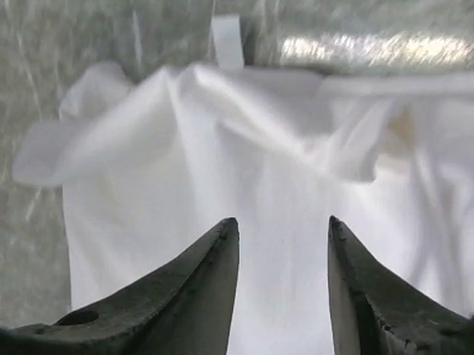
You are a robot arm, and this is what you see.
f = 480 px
To center the gripper on the cloth at <143, 176>, go left or right?

left

What distance along the pointing axis separates the jaws from the cloth at <143, 176> in mm? Just the number.

123

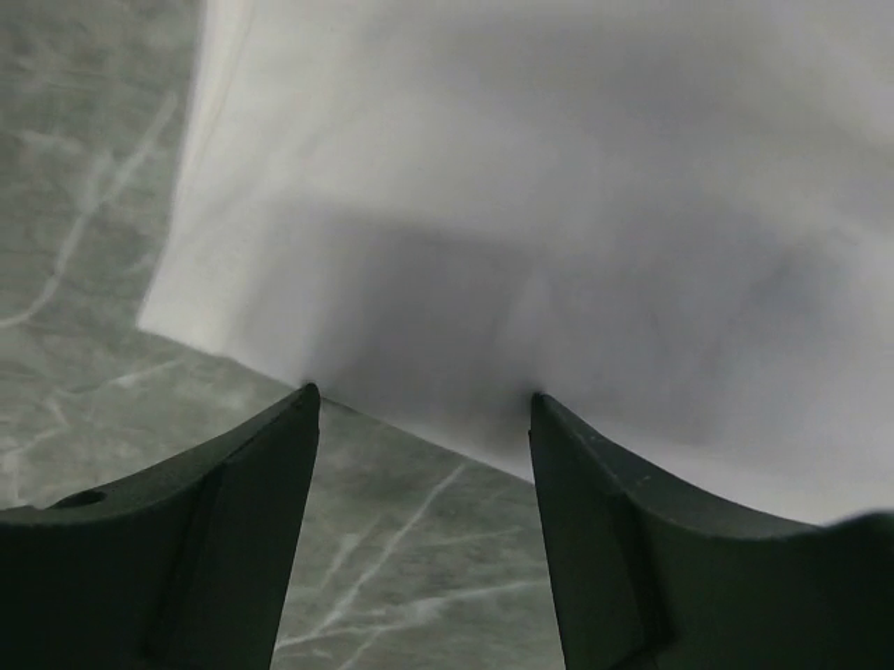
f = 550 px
What distance along the pointing axis separates the jaws from the cloth at <457, 208> in mm? Just the number.

23

